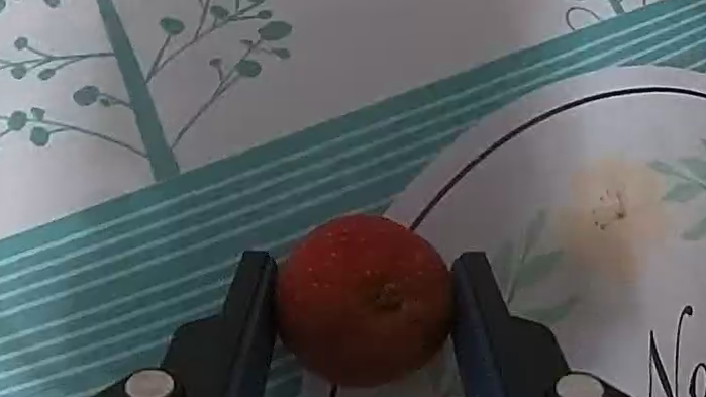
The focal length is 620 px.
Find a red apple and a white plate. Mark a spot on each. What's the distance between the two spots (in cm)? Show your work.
Red apple: pixel (366, 294), depth ≈ 10.3 cm
White plate: pixel (686, 239), depth ≈ 14.5 cm
Difference across the image ≈ 8.5 cm
Depth difference = 14.5 - 10.3 = 4.2 cm
Distance = sqrt(difference across the image^2 + depth difference^2) = sqrt(8.5^2 + 4.2^2) = 9.5 cm
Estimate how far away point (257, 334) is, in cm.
9.5
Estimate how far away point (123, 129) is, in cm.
13.5
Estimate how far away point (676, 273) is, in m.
0.141
